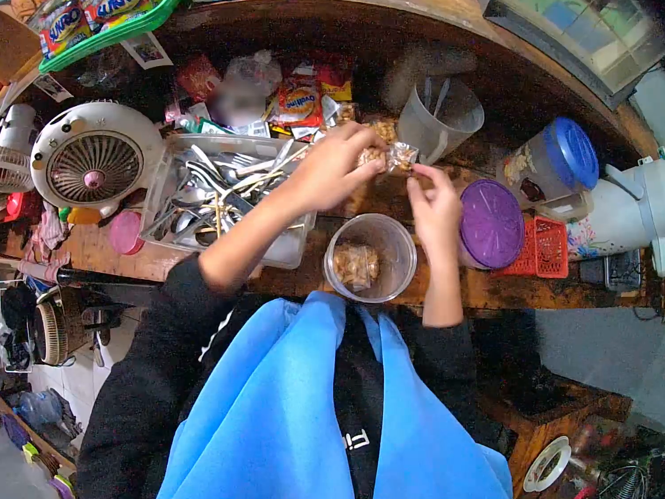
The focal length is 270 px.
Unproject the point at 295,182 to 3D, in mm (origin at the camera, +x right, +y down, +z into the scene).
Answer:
(-39, -71, 282)

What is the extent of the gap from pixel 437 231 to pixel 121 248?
57.4 cm

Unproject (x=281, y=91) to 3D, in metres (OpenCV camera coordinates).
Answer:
(-0.086, -0.290, 0.432)

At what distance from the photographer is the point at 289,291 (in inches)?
18.23

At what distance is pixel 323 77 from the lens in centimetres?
44.6

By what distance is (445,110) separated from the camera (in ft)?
1.343

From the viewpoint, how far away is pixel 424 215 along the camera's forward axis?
0.321 m

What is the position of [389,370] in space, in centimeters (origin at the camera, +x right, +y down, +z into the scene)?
(6.3, 12.8, 26.7)

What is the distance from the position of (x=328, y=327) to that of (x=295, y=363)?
0.224ft

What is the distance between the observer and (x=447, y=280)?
1.072 feet

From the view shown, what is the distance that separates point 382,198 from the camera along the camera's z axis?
0.492 m

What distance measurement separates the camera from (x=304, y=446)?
16.1 cm

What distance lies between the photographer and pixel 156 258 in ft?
1.479

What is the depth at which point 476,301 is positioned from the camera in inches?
19.43

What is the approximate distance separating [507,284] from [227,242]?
539mm
